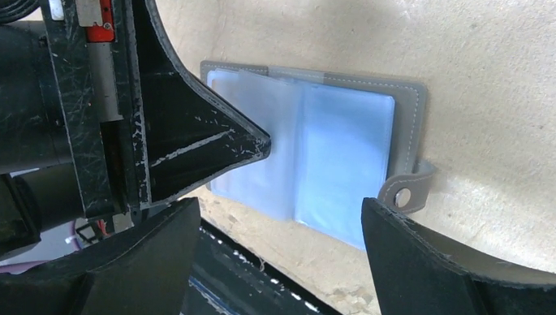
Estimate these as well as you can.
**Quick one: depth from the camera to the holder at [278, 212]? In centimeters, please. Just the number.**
25.0

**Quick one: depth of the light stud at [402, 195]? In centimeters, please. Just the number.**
18.4

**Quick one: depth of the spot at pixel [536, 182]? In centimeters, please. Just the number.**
16.6

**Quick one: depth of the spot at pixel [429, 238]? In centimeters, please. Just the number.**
9.6

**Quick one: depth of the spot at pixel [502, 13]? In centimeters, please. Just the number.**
15.5

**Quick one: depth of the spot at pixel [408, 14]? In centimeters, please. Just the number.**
17.7

